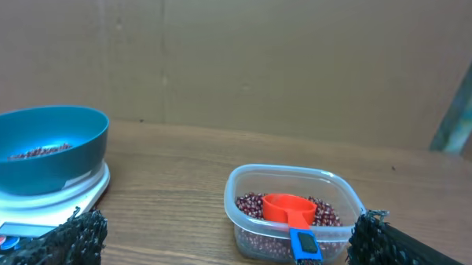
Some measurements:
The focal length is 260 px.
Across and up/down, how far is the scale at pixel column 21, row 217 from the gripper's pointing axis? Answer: Shift 249 mm left and 141 mm down.
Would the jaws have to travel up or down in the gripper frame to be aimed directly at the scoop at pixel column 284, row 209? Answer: The gripper should go down.
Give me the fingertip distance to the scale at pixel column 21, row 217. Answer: About 327 mm straight-line.
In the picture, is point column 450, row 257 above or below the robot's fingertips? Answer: In the picture, point column 450, row 257 is below the robot's fingertips.
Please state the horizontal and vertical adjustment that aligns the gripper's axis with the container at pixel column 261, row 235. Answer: That's 31 mm right and 132 mm down.
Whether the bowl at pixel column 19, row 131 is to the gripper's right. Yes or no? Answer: no
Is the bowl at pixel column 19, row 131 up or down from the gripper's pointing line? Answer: Shift down.
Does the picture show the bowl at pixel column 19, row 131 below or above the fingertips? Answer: The bowl at pixel column 19, row 131 appears above the fingertips in the picture.
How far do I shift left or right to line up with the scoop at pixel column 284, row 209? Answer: For the scoop at pixel column 284, row 209: 58 mm right.
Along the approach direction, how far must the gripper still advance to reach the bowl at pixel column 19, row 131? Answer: That'd be 273 mm.
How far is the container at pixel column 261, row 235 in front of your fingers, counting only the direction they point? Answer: 125 mm more.
